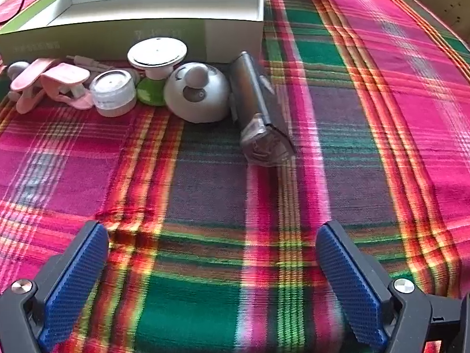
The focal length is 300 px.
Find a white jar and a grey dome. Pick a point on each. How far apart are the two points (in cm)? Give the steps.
White jar: pixel (114, 94), depth ≈ 16.4 cm
Grey dome: pixel (196, 99), depth ≈ 15.9 cm
Offset in the image plane ≈ 4.8 cm
Depth offset = 16.4 − 15.9 = 0.5 cm
Total distance = √(offset in the image plane² + depth offset²) = √(4.8² + 0.5²) = 4.8 cm
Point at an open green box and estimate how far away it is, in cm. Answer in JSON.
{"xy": [135, 34], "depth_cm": 19.6}
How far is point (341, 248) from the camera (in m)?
0.09
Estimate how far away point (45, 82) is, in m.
0.18
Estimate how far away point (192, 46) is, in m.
0.20
